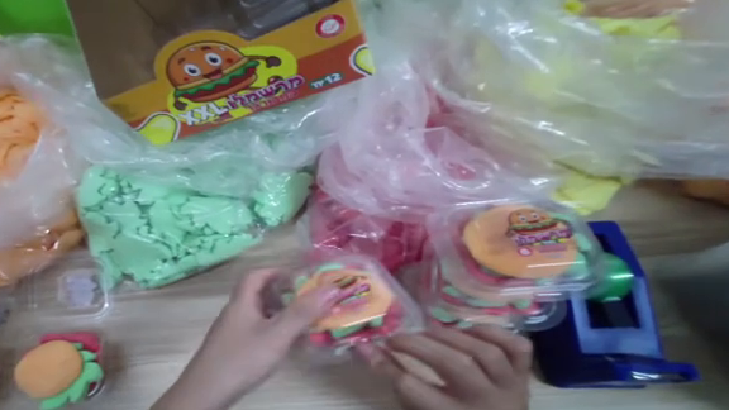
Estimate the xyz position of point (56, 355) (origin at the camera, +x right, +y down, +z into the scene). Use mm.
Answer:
(-241, 159, 250)

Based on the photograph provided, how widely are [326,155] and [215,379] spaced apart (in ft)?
0.78

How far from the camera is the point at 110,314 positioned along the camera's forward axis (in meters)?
0.32

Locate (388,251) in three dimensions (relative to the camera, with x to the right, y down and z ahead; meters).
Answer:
(0.020, 0.056, 0.369)

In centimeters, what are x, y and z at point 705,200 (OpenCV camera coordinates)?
(29.5, 0.2, 48.0)

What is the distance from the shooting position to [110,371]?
0.908 ft

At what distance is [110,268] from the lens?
329mm

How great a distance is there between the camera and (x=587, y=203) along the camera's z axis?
442 mm

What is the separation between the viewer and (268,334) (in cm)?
21.0

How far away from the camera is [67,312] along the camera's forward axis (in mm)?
311

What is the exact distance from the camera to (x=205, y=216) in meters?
0.34

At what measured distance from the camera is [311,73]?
0.967 ft

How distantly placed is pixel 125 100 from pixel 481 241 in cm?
27.7

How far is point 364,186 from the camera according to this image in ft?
1.06
